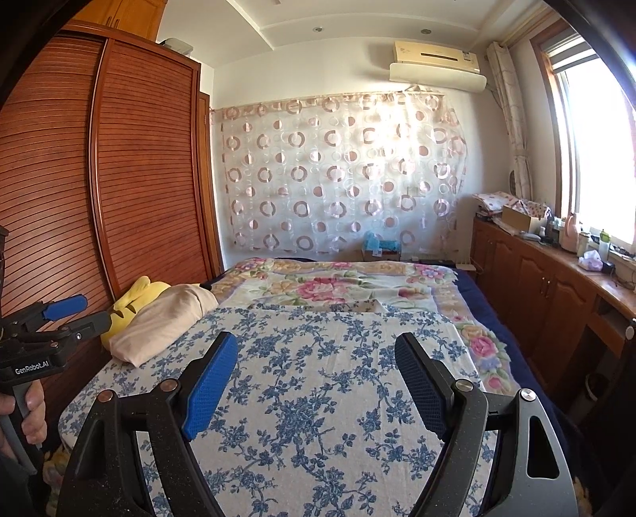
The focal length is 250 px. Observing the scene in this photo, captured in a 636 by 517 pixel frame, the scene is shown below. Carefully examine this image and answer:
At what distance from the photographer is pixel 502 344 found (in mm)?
697

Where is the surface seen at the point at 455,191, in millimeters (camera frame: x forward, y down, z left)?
(1832, -710, -1235)

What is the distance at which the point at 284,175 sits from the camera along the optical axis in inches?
81.60

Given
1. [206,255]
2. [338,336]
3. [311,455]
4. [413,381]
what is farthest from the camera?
[206,255]

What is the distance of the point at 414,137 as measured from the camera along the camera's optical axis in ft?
5.777

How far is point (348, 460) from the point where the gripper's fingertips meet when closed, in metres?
0.194

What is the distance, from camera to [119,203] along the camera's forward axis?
71.7 cm

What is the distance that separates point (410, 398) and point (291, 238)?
6.805ft

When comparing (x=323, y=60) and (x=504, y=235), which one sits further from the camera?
(x=323, y=60)

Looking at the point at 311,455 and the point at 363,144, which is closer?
the point at 311,455

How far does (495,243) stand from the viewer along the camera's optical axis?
1545mm

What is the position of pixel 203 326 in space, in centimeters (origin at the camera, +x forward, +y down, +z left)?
(46.5, 11.5, 23.5)

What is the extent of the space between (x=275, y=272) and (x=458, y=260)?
168.4 centimetres

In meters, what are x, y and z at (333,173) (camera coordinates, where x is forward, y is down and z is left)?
(2.008, -0.852, -0.150)

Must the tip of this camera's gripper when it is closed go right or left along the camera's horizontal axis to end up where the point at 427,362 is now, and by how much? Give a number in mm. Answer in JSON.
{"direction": "right", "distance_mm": 45}

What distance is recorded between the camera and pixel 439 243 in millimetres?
2022

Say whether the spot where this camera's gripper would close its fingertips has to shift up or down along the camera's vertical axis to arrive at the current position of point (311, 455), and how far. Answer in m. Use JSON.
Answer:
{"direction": "down", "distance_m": 0.171}

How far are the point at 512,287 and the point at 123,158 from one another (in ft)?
7.521

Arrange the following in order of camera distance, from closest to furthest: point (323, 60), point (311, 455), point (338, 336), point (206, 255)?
point (311, 455) < point (338, 336) < point (206, 255) < point (323, 60)

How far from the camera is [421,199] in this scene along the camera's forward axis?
193.3 centimetres

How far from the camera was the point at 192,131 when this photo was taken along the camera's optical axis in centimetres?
109.8

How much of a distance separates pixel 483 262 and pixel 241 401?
2.118 meters

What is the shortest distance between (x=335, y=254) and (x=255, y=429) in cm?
204.5

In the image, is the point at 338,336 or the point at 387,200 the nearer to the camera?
the point at 338,336

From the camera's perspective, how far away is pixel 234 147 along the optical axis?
2.033m

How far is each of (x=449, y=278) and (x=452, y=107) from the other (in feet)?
5.272

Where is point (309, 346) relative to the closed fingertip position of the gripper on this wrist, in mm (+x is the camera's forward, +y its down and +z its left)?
(281, 92, 12)
